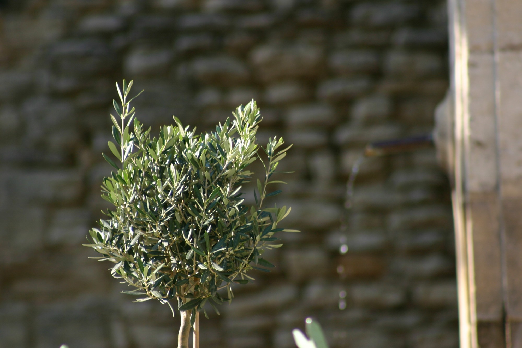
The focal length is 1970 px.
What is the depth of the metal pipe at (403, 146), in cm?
685.2
